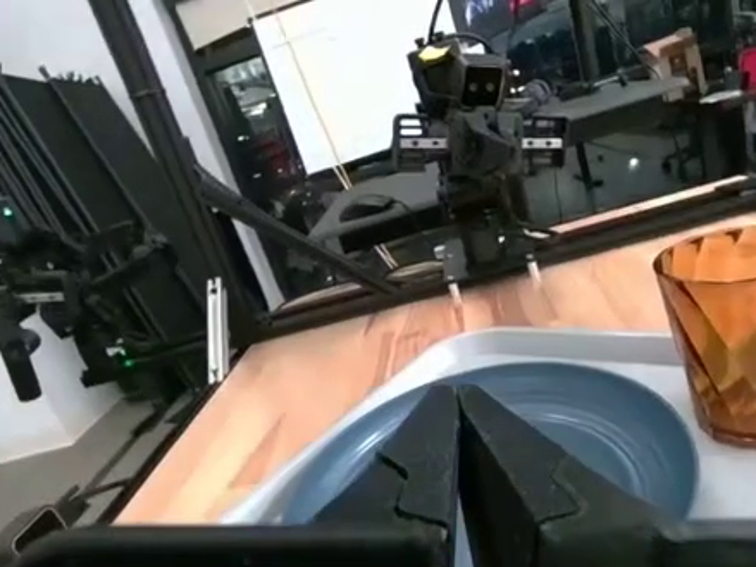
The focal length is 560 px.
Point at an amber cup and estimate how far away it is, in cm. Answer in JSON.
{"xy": [731, 316], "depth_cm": 29.8}
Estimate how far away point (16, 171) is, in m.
2.60
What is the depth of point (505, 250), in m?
0.76
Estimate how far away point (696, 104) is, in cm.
235.4
